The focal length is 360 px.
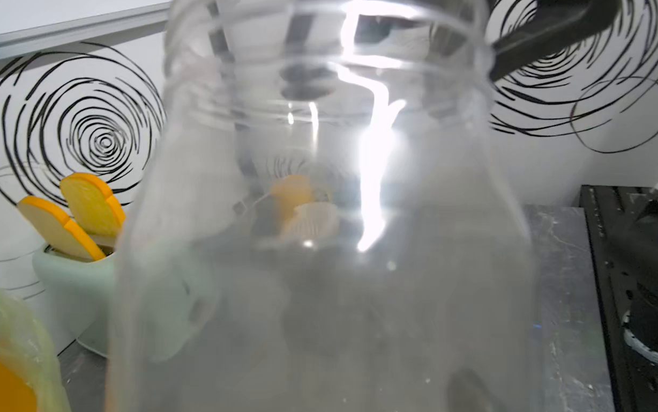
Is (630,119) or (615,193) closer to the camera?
(630,119)

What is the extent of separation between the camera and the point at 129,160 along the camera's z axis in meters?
0.684

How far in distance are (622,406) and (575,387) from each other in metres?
0.036

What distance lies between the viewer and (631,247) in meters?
0.345

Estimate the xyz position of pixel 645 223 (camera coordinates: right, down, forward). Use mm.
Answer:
(288, 14, 340)

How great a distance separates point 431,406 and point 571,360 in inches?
13.69

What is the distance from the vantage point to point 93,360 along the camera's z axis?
538 mm

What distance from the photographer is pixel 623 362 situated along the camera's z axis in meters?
0.389

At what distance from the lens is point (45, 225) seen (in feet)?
1.495

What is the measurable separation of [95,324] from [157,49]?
0.508 m

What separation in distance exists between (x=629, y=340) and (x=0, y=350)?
1.780 feet

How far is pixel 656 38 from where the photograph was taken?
0.508m

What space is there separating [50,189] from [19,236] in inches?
3.11

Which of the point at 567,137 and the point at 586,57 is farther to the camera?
the point at 567,137

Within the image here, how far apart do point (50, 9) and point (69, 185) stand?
281 millimetres

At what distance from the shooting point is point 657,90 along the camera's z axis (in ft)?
1.758

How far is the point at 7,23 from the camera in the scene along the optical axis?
0.493 m

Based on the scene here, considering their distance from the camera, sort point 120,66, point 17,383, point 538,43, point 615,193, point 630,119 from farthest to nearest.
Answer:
point 120,66, point 615,193, point 630,119, point 17,383, point 538,43

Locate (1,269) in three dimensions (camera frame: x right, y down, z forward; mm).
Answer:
(-493, 88, 527)

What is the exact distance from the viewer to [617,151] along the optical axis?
1.953ft

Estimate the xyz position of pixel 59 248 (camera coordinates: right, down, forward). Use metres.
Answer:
(-0.375, 0.054, 0.488)

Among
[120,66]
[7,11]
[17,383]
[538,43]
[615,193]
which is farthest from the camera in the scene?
[120,66]

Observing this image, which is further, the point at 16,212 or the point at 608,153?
the point at 608,153
